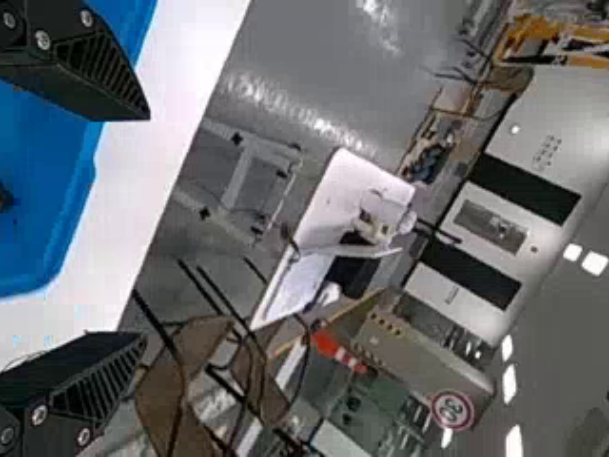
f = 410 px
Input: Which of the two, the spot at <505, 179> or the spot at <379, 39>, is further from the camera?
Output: The spot at <505, 179>
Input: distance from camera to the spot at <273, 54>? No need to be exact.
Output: About 1.8 metres
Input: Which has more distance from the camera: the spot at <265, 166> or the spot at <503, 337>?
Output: The spot at <503, 337>
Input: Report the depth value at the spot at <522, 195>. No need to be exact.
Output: About 9.0 metres
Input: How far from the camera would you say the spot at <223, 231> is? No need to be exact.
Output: About 2.2 metres
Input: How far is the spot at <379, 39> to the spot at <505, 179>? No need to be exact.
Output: About 7.6 metres
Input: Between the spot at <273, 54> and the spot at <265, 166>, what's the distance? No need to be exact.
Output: About 0.6 metres
